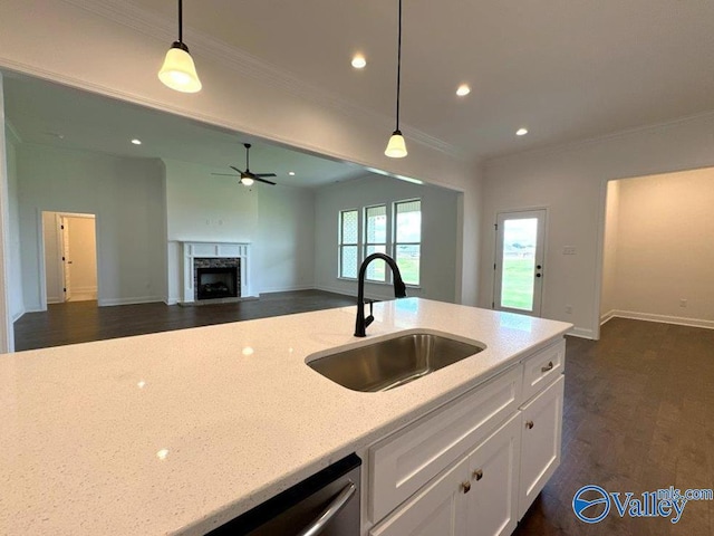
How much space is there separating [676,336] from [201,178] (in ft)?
30.1

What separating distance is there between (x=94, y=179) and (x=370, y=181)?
585 cm

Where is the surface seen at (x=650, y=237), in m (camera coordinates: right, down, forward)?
(5.58, -0.58, 5.77)

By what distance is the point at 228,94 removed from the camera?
108 inches

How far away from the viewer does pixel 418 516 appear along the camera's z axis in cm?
84

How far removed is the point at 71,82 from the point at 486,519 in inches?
134

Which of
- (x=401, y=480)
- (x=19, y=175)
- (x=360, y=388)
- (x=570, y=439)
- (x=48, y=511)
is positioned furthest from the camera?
(x=19, y=175)

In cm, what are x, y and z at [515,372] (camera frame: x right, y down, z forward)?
(64, 42, 123)

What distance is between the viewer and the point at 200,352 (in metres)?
1.13

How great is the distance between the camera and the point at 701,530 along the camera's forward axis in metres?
1.47

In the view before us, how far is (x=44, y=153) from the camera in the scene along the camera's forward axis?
5727 mm

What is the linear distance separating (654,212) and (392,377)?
7.03 metres

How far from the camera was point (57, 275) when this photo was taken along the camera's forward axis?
6.77m

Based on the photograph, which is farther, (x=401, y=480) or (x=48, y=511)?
(x=401, y=480)

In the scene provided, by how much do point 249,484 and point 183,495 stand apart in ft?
0.32

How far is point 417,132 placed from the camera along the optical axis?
4414mm

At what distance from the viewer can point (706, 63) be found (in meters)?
2.72

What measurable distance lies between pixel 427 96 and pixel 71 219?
9.07 meters

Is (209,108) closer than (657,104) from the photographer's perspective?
Yes

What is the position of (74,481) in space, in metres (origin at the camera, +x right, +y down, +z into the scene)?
(-0.46, 0.35, 0.50)

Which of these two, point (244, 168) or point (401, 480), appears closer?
point (401, 480)

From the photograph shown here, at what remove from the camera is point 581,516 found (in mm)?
1562

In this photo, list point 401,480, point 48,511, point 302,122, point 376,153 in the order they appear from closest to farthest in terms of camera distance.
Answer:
1. point 48,511
2. point 401,480
3. point 302,122
4. point 376,153
